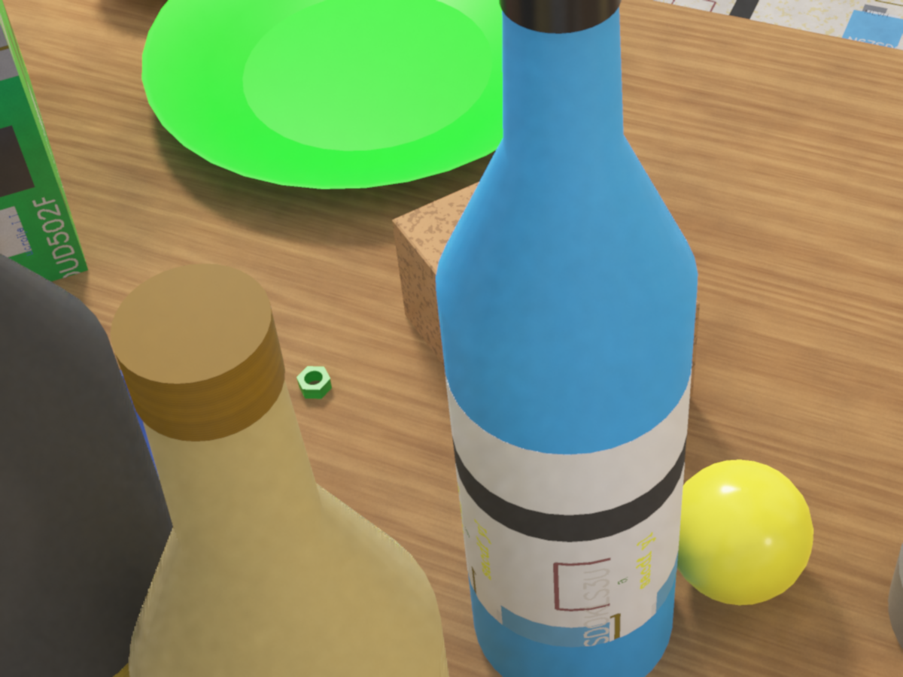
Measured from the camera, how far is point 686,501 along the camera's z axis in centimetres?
55.8

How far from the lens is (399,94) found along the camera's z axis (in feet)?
2.58

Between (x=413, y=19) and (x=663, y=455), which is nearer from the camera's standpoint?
(x=663, y=455)

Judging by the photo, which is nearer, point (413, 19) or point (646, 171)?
point (646, 171)

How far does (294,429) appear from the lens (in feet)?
1.00

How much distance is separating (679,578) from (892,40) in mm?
1579

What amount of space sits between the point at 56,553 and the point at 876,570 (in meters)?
0.34

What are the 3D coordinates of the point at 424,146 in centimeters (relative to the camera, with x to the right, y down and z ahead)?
(-1.3, -9.5, 75.3)

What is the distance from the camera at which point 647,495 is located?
471 millimetres

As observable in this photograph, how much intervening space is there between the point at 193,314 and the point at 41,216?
17.01 inches

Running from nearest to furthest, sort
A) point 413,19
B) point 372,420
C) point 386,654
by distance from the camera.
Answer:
point 386,654, point 372,420, point 413,19

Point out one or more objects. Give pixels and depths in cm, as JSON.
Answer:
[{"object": "plate", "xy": [329, 86], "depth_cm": 79.5}]

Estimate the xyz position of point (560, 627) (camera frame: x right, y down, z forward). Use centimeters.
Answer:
(3.7, 9.8, 51.7)

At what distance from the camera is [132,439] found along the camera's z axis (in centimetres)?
37.8

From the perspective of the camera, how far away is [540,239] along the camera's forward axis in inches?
15.79

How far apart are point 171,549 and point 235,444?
0.05 metres

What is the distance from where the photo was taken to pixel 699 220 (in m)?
0.72

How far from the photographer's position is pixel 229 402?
0.28 meters
